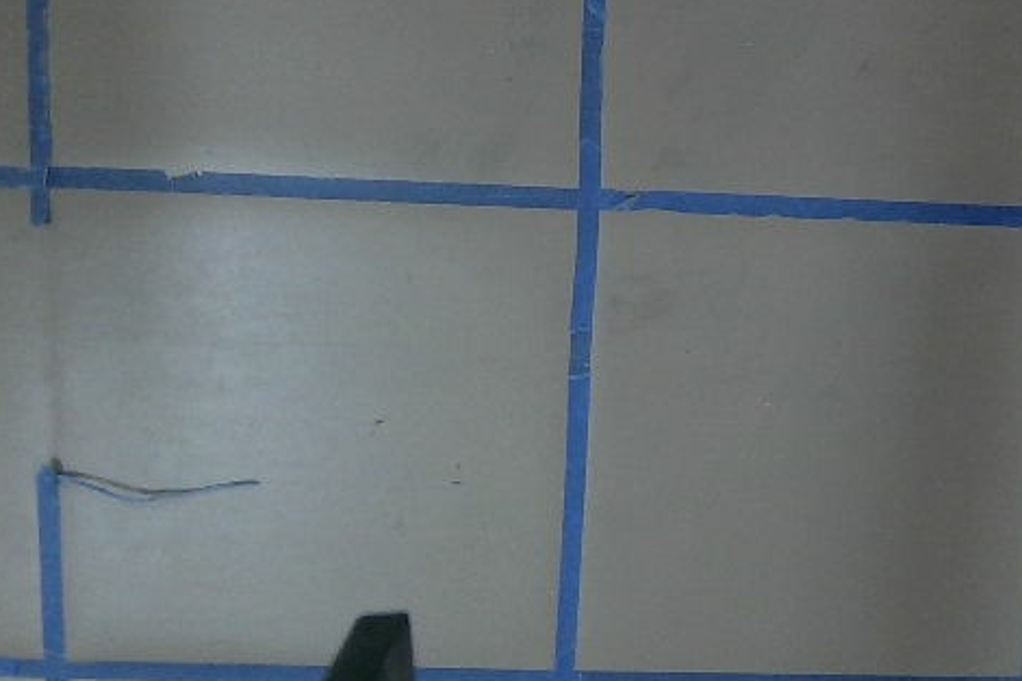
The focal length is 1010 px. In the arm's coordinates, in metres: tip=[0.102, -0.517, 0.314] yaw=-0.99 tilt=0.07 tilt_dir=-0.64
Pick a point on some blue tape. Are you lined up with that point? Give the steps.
Blue tape: pixel (37, 126)
Going straight down, the gripper lands at: (624, 336)
Gap right in the picture ≈ -0.261 m
Gap up in the picture ≈ 0.104 m
Picture right, in the arm's axes = (cos(yaw), sin(yaw)) = (cos(-0.99), sin(-0.99)) = (0.549, -0.836)
Picture up, in the arm's axes = (-sin(yaw), cos(yaw)) = (0.836, 0.549)
Move = gap right · picture right + gap up · picture up = -0.261 · (0.549, -0.836) + 0.104 · (0.836, 0.549) = (-0.056, 0.275) m
New position = tip + move = (0.102, -0.517) + (-0.056, 0.275) = (0.046, -0.242) m
Distance to move = √((-0.056)² + 0.275²) = 0.281 m
Lined up (within 0.02 m)? 0.281 ≥ 0.02, so no
